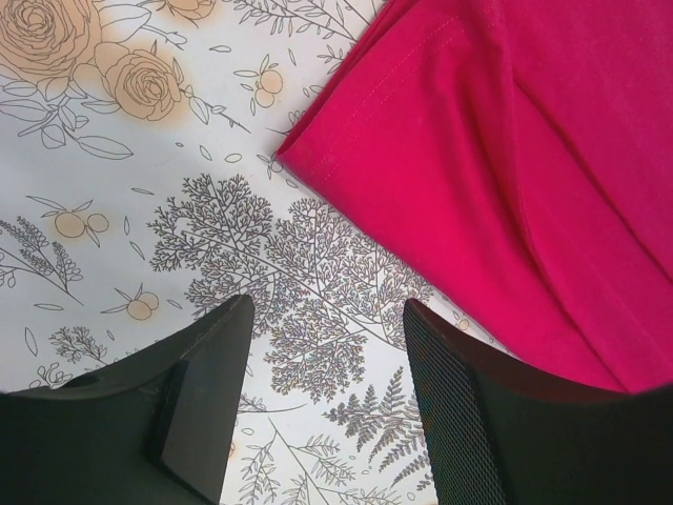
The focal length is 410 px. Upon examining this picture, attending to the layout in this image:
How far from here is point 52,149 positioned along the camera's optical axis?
0.164m

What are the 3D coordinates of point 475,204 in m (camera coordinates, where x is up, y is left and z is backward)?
(0.028, -0.079, -0.221)

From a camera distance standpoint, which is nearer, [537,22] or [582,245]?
[537,22]

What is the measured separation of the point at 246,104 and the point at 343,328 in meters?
0.124

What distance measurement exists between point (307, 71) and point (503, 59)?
8.9cm

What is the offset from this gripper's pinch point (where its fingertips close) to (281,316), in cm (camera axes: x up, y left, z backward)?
(-1.3, 2.3, -6.5)

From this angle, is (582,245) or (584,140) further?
(582,245)

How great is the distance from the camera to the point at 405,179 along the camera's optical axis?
0.675 ft

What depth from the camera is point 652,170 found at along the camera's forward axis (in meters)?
0.251

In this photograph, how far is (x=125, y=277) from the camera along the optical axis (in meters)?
0.187

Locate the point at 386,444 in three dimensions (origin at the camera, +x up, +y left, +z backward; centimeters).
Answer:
(-11.9, -3.7, -26.0)

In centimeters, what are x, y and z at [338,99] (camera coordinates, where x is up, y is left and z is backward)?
(6.9, -0.4, -18.2)

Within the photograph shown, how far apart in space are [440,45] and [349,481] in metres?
0.253

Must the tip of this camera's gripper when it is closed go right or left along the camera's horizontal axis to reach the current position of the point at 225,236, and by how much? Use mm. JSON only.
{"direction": "left", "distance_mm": 47}

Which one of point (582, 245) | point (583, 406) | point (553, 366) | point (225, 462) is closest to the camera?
point (583, 406)

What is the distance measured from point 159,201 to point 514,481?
0.168m

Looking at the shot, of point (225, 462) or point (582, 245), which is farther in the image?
point (582, 245)

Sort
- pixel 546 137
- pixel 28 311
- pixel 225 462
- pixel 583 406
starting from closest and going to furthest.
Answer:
pixel 583 406 → pixel 225 462 → pixel 28 311 → pixel 546 137

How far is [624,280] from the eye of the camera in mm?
272

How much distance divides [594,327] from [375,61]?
22.9cm

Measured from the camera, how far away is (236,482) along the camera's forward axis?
0.235 metres

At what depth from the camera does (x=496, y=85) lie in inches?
7.68

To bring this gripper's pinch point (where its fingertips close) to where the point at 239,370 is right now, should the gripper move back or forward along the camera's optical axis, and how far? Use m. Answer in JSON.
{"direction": "back", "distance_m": 0.019}

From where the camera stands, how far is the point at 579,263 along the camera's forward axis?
0.255 metres

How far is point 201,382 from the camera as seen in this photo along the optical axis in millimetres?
93

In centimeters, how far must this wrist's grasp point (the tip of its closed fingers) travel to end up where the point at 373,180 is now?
7.9

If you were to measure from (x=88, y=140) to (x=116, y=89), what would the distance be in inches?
0.92
